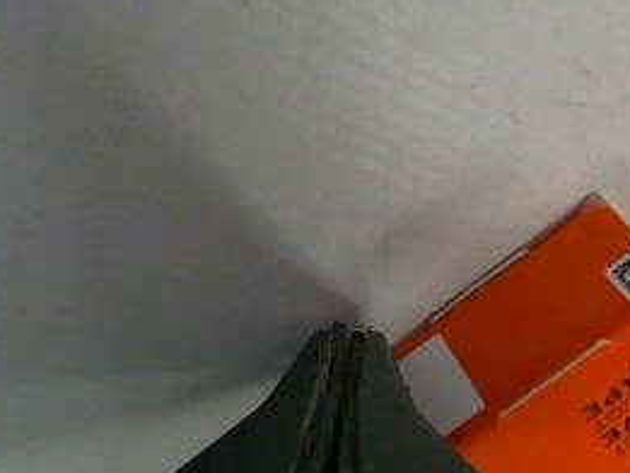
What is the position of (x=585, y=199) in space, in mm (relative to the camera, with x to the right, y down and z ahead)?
(45, -6, 153)

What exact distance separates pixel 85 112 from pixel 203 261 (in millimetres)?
29

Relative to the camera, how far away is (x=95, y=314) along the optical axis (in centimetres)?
13.3

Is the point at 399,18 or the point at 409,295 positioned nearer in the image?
the point at 399,18

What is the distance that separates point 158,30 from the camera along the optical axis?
111 mm

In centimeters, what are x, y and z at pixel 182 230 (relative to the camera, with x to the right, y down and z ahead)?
(-1.8, -0.1, 12.9)

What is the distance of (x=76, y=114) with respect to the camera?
114 millimetres

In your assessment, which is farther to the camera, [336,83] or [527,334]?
[527,334]

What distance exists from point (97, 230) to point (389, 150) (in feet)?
0.134

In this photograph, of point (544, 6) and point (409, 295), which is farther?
point (409, 295)

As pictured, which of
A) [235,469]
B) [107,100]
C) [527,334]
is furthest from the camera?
[527,334]

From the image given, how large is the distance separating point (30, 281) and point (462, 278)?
0.067 meters

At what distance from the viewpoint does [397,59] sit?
125mm

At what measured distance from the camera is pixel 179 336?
140mm

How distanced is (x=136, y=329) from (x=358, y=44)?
0.051 metres

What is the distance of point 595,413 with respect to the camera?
144mm

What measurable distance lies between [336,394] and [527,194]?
53 millimetres

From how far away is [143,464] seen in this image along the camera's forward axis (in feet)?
0.503

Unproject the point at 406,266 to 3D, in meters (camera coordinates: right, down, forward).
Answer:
(0.014, 0.005, 0.148)

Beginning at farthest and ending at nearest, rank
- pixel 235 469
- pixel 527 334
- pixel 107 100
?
pixel 527 334 → pixel 107 100 → pixel 235 469

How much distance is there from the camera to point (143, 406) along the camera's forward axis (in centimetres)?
14.6

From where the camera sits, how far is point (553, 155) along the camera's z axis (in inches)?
5.70
